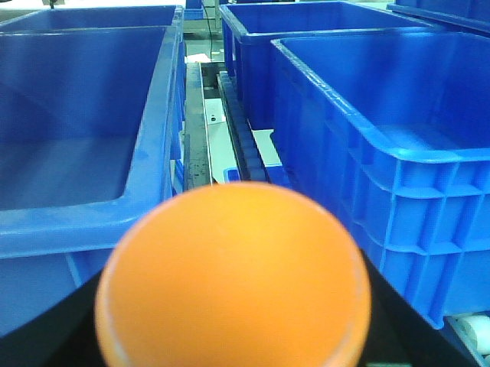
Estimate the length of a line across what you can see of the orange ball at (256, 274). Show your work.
Actual span ≈ 5.6 cm
Opposite edges: (102, 274), (367, 274)
Span in the image = 367 − 102 = 265 px
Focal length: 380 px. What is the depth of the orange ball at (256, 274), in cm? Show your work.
Distance from the camera = focal length × actual span / span in the image = 380 × 5.6 / 265 = 8.0 cm
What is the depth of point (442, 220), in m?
0.265
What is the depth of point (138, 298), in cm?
7.4
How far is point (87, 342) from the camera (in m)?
0.083
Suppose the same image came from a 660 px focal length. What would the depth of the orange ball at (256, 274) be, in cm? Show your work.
Distance from the camera = focal length × actual span / span in the image = 660 × 5.6 / 265 = 13.9 cm
